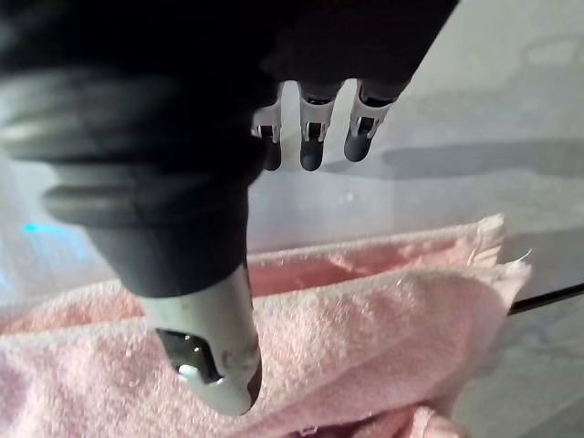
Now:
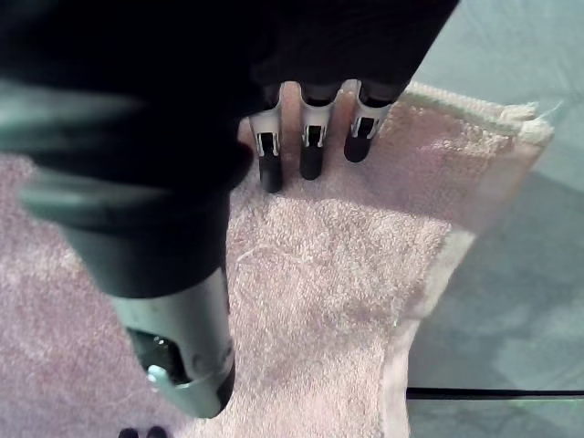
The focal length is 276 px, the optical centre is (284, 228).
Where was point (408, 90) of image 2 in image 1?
hidden
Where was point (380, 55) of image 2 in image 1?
on the gripper
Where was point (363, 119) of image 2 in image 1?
on the gripper
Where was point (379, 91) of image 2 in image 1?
on the gripper
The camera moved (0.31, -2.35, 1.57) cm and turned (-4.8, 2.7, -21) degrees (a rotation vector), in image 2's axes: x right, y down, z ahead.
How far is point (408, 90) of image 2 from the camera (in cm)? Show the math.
Match in image 1: hidden, so can't triangulate
Depth by eye: about 18.8 cm
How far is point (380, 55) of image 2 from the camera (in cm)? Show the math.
Match in image 1: it moves with the camera, so can't triangulate
Depth by eye: about 6.1 cm
